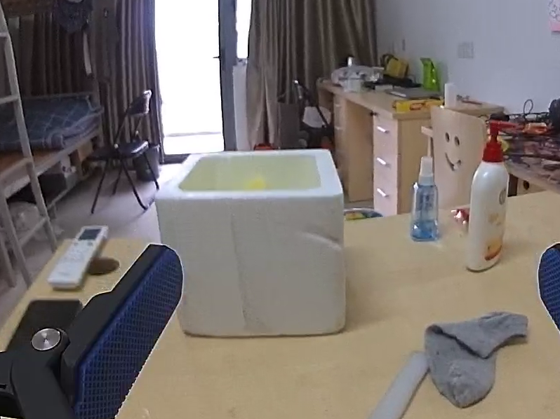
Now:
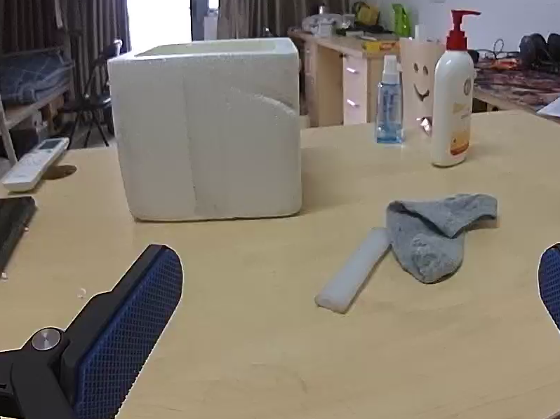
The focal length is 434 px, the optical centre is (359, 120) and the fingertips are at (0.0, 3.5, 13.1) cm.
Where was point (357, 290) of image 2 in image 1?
[399, 416]
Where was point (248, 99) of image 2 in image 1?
[294, 236]
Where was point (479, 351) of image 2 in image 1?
out of view
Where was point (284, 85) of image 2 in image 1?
[329, 222]
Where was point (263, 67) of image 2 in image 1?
[309, 208]
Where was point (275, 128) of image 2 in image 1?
[320, 261]
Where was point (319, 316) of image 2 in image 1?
out of view
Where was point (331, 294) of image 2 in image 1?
out of view
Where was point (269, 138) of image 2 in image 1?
[314, 269]
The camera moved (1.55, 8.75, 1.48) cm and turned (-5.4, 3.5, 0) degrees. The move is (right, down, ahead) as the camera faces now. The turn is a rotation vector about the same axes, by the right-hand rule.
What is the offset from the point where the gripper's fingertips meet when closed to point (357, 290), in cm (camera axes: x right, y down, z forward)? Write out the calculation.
Same point in image 1: (399, 416)
Lens distortion: too large to triangulate
Depth by eye ≈ 29.6 cm
Right of the camera ≈ -0.1 cm
Down from the camera ≈ 12.3 cm
Offset = (right, down, depth) - fingertips = (-0.1, 12.3, 29.6) - (0.0, 3.5, 13.1) = (-0.1, 8.8, 16.5) cm
Would closing now pinch that exact spot? no
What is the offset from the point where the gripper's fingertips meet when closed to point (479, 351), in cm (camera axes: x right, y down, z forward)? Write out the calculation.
Same point in image 1: out of view, so can't triangulate
Depth by eye ≈ 23.3 cm
Right of the camera ≈ 7.4 cm
Down from the camera ≈ 14.2 cm
Offset = (right, down, depth) - fingertips = (7.4, 14.2, 23.3) - (0.0, 3.5, 13.1) = (7.4, 10.7, 10.2) cm
Would closing now pinch that exact spot? no
